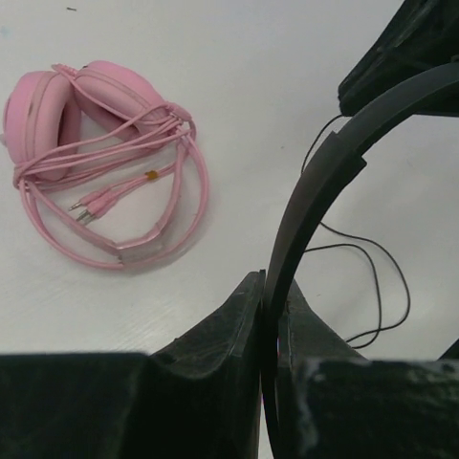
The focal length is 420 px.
In standard image coordinates, is the x value of the pink headphones less than half the image width?
yes
Starting from the middle of the photo, should the arm slide left or right to touch the pink headphones?
left
